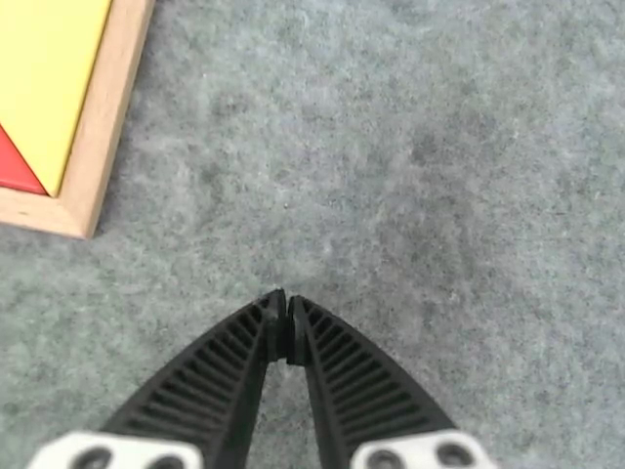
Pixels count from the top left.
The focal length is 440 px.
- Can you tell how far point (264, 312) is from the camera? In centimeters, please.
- Close to 11.6 centimeters.
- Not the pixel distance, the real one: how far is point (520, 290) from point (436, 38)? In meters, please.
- About 0.101 meters, straight-line.
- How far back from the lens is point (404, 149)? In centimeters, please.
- Roughly 16.2 centimeters from the viewpoint.
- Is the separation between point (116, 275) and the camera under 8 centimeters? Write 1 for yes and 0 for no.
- 0
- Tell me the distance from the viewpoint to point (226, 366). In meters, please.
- Roughly 0.096 meters from the viewpoint.
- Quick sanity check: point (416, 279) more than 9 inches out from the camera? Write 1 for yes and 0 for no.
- 0
